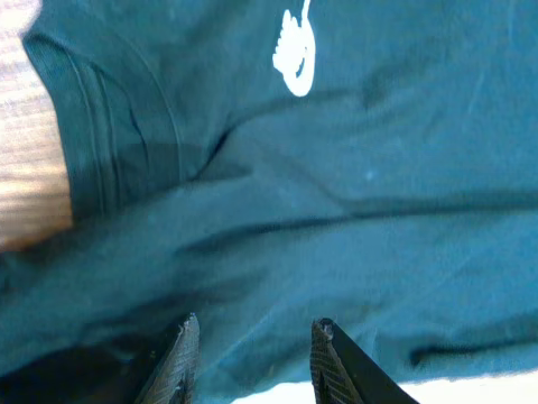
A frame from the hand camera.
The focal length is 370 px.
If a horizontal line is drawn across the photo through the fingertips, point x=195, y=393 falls below it.
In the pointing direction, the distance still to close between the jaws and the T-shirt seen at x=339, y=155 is 13 centimetres.
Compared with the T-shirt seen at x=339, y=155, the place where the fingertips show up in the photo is lower.
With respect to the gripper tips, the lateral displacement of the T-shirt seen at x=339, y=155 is 5 centimetres right.
